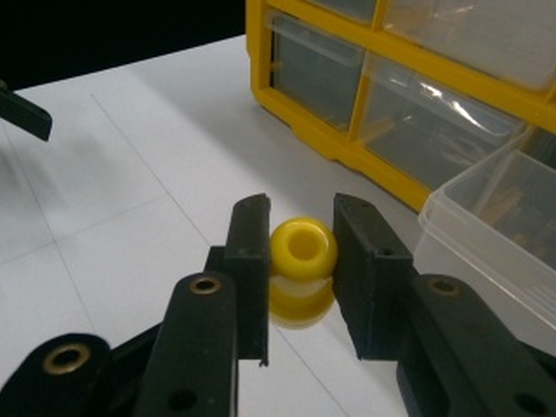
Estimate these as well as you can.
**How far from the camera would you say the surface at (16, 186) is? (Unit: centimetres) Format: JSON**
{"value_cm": 31.1}

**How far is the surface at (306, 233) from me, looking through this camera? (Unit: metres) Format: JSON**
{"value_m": 0.084}

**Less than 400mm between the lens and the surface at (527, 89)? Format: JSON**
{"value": true}

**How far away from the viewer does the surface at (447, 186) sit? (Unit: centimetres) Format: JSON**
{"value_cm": 17.7}

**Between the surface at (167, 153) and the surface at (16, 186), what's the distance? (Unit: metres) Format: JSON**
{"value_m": 0.129}

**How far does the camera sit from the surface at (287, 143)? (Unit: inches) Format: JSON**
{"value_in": 14.7}

